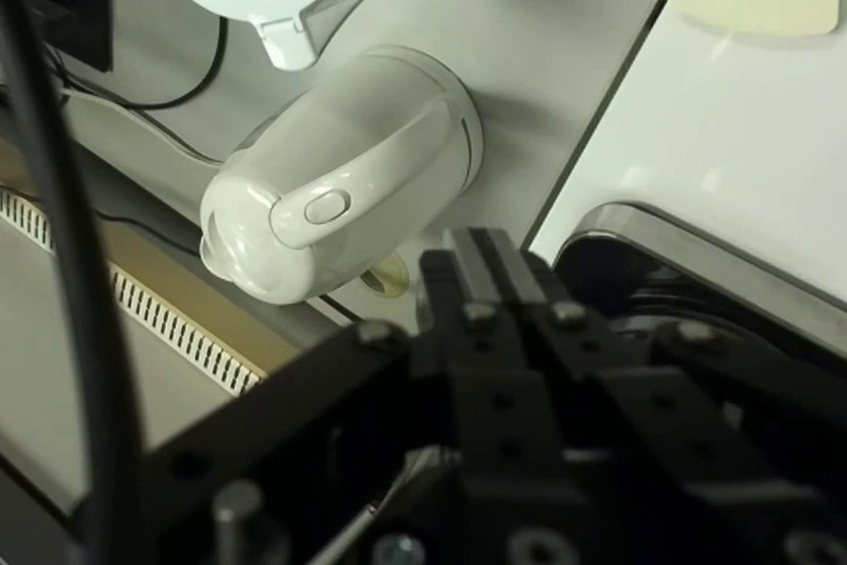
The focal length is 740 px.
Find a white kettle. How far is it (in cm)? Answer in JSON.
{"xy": [357, 196], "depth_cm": 48.1}
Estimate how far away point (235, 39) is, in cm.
79.6
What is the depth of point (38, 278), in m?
0.860
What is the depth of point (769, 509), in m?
0.076
